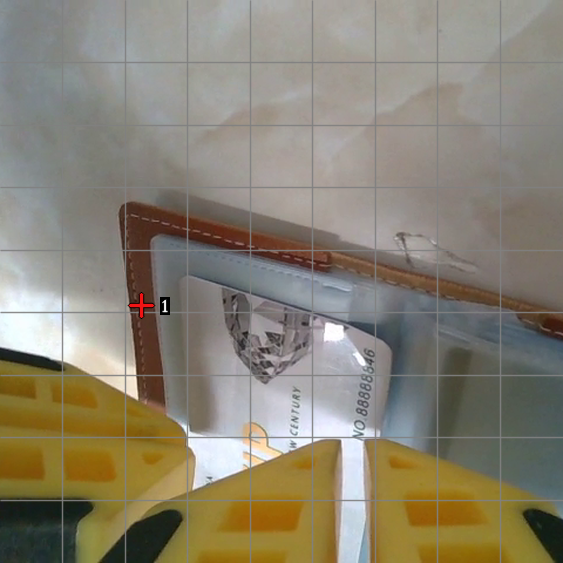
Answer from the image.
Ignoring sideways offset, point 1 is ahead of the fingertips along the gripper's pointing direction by 1.6 in.
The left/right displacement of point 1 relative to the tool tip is 2.2 in left.
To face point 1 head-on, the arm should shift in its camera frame up.
